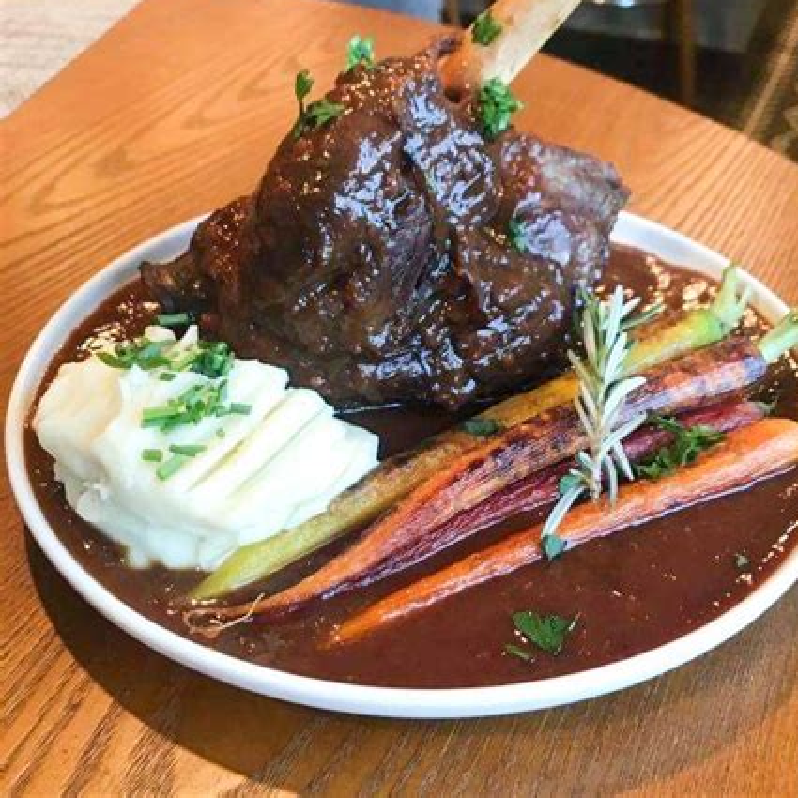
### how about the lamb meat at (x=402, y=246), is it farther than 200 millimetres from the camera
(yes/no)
yes

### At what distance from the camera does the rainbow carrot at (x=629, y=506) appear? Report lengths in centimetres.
roughly 49 centimetres

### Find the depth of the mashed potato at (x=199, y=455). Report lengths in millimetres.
roughly 467 millimetres

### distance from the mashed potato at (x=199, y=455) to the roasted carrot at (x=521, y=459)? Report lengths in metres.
roughly 0.09 metres

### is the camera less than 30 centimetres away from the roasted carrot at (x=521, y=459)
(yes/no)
no

